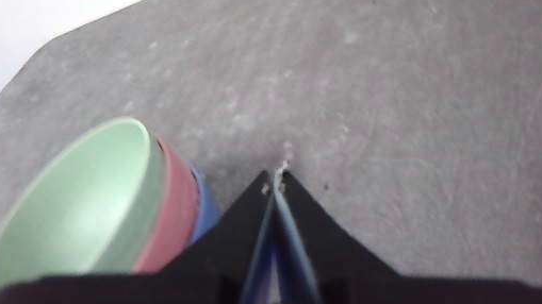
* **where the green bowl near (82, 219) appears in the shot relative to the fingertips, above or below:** below
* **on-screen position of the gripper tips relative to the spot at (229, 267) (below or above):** above
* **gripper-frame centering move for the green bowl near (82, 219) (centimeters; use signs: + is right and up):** -15, -16
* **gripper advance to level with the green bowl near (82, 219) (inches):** 8
